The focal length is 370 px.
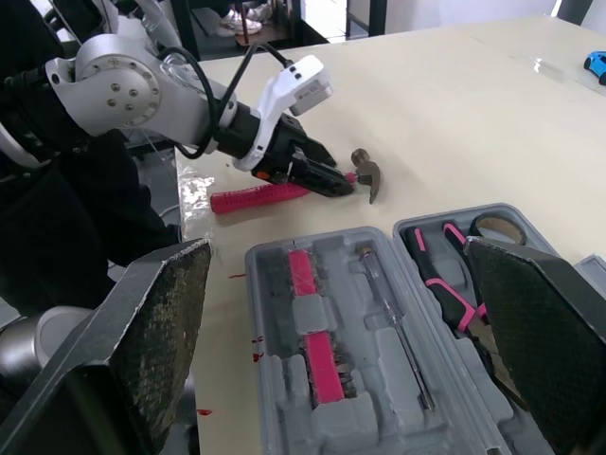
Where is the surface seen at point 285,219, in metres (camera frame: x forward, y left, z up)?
(0.369, 0.017, 0.008)

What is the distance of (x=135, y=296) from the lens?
0.064 meters

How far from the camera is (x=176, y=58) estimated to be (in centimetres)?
30.3

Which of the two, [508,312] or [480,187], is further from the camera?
[480,187]

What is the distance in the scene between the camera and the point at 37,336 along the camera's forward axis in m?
0.335

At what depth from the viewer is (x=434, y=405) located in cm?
22.4

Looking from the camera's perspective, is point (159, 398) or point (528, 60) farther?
point (528, 60)

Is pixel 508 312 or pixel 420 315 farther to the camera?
pixel 420 315

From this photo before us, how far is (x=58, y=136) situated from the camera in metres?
0.276

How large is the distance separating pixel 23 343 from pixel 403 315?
334 millimetres

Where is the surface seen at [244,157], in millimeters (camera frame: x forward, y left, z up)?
(344, 53, 64)

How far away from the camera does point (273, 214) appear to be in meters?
0.375

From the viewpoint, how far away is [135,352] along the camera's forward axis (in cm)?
6.0

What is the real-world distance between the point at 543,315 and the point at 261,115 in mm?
297

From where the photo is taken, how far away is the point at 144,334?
6.3 centimetres

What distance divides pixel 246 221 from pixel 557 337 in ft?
1.053

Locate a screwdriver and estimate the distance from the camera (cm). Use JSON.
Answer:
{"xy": [394, 322], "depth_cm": 26.7}

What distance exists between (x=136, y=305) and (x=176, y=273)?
0.049 ft
